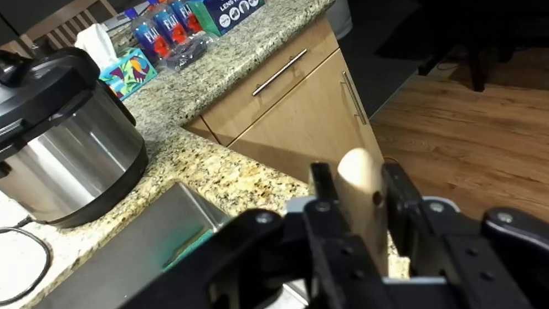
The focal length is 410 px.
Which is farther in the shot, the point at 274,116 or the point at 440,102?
the point at 440,102

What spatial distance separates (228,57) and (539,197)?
1079mm

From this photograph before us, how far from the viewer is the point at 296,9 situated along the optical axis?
1.083 meters

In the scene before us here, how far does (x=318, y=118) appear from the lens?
1.190 metres

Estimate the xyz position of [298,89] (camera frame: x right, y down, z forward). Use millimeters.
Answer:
(68, -178, 1117)

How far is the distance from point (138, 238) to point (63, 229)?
13.9 centimetres

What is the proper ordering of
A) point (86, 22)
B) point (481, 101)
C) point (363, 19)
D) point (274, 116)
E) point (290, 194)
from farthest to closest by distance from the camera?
point (363, 19)
point (86, 22)
point (481, 101)
point (274, 116)
point (290, 194)

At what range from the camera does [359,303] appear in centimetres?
8.3

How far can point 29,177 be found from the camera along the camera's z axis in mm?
638

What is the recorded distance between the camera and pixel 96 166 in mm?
679

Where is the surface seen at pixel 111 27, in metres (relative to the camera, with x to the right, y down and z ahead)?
(-0.538, -0.420, 1.356)

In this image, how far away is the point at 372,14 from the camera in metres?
2.807

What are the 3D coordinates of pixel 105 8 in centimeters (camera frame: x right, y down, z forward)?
(-86.8, -75.5, 211.7)

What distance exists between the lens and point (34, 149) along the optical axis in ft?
2.025

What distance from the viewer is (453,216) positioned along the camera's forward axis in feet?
0.400

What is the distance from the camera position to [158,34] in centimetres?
122.6

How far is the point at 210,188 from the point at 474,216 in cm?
106.5

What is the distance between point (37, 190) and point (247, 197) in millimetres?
345

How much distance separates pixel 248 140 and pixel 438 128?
3.319 ft

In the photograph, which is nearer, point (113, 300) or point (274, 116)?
point (113, 300)

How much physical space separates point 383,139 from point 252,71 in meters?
1.002

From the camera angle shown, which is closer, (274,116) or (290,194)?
(290,194)

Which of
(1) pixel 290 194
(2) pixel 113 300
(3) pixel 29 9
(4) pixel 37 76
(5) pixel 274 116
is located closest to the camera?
(1) pixel 290 194
